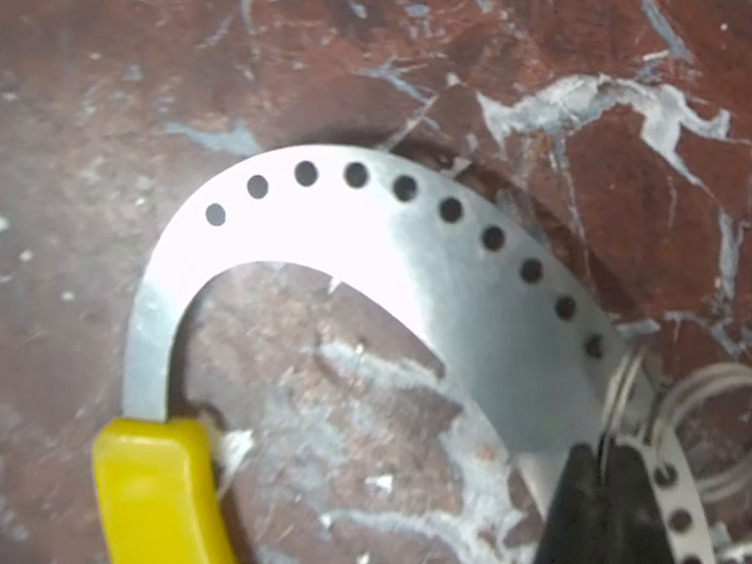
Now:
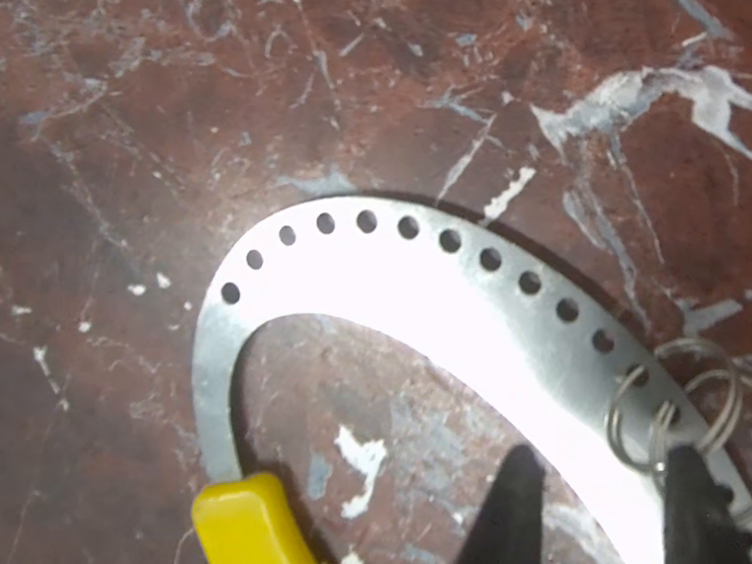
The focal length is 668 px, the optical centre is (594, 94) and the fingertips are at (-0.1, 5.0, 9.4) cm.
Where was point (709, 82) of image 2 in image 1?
[663, 100]
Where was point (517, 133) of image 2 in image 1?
[457, 119]
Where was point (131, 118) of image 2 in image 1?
out of view
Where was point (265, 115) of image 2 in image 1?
[163, 49]
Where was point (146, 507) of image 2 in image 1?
out of view
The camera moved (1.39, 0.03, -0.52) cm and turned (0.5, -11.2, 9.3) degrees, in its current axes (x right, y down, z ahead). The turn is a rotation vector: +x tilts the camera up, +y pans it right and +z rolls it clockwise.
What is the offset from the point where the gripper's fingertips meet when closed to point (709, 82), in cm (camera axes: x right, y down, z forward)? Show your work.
Same point in image 1: (663, 100)
Lens distortion: small
With the camera's turn undone = (663, 100) rotated by (-0.5, 11.2, -9.3) degrees = (799, 84)
Shift in x = 799 - 709 = 90 px
Pixels from centre = 799 - 594 = 205 px
Depth = (focal length × move right - pixels from centre × move ahead) / shift = (668 × 1.39 - 205 × (-0.52)) / 90 = (928.52 - (-106.6)) / 90 = 1035.12 / 90 = 11.5 cm
Right of the camera = (x - centre x) × depth / focal length = (709 - 594) × 11.5 / 668 = 2.0 cm
Down from the camera = (y - centre y) × depth / focal length = (82 - 94) × 11.5 / 668 = -0.2 cm
Offset = (right, down, depth) - fingertips = (2.0, -0.2, 11.5) - (-0.1, 5.0, 9.4) = (2.1, -5.2, 2.1) cm
Between the fingers? no
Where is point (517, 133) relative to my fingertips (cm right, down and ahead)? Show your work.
Same point in image 1: (457, 119)
Lens distortion: small
With the camera's turn undone = (457, 119) rotated by (-0.5, 11.2, -9.3) degrees = (595, 135)
Shift in x = 595 - 517 = 78 px
Pixels from centre = 595 - 594 = 1 px
Depth = (focal length × move right - pixels from centre × move ahead) / shift = (668 × 1.39 - 1 × (-0.52)) / 78 = (928.52 - (-0.52)) / 78 = 929.04 / 78 = 11.9 cm
Right of the camera = (x - centre x) × depth / focal length = (517 - 594) × 11.9 / 668 = -1.4 cm
Down from the camera = (y - centre y) × depth / focal length = (133 - 94) × 11.9 / 668 = 0.7 cm
Offset = (right, down, depth) - fingertips = (-1.4, 0.7, 11.9) - (-0.1, 5.0, 9.4) = (-1.3, -4.3, 2.5) cm
Between the fingers? no
